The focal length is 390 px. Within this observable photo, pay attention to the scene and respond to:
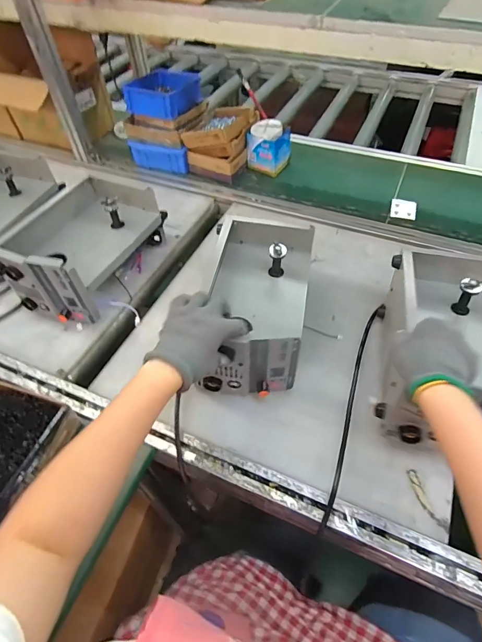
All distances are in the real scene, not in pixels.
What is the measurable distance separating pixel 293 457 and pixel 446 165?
3.048ft

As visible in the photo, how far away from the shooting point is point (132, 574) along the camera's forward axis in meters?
0.894

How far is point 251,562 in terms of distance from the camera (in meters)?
0.692

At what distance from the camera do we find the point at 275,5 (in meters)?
0.713

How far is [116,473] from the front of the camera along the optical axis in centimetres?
41.1

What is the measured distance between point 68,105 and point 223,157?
0.437 m

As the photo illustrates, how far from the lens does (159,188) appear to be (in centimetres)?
112.2

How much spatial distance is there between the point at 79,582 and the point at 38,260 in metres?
0.475

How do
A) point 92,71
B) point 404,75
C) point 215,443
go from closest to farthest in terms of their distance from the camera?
point 215,443, point 92,71, point 404,75

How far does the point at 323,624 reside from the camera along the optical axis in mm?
592

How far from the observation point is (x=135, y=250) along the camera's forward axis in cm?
83.3

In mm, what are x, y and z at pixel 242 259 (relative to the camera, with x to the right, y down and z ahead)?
(6, -122, 753)

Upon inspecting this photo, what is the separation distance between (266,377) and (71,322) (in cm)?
40.1

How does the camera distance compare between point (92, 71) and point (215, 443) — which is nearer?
point (215, 443)

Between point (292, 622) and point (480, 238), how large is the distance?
33.33 inches

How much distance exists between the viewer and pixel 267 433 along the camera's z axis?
625mm

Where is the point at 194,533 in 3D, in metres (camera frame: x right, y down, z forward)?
(-0.135, 0.637, 1.186)

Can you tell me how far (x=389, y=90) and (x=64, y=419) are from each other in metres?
1.531

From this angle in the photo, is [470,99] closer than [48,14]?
No

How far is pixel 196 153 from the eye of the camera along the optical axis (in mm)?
1030

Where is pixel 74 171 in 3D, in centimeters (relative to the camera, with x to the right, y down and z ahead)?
(-47.2, -42.9, 111.0)

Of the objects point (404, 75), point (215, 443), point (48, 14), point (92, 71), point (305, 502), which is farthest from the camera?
point (404, 75)
